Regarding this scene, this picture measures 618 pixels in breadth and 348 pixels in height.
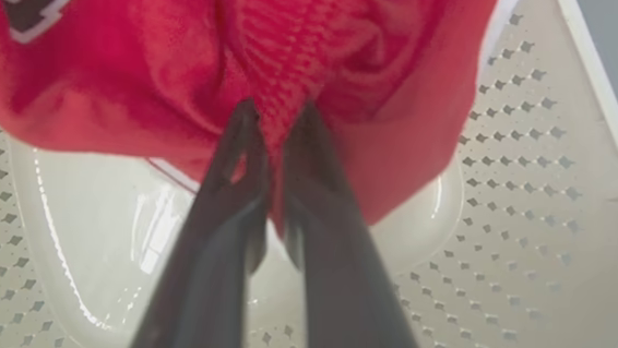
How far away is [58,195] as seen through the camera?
28.8cm

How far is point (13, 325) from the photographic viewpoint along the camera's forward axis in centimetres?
25.2

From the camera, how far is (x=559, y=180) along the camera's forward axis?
9.96 inches

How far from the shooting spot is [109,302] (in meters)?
0.310

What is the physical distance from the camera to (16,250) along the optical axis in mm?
267

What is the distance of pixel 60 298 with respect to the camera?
28.9 centimetres

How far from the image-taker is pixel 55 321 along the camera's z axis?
0.913 feet
